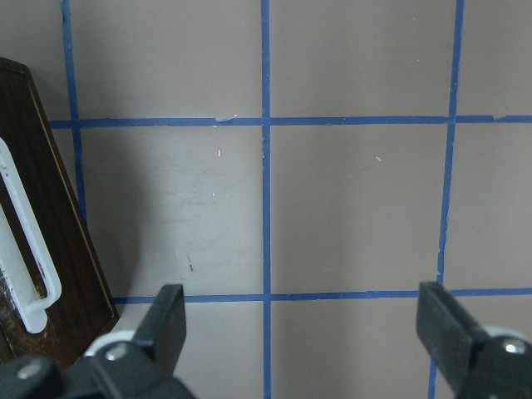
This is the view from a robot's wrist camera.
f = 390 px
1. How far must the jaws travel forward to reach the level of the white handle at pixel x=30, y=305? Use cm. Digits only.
17
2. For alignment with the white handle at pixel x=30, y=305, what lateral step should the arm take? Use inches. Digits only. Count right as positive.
-9
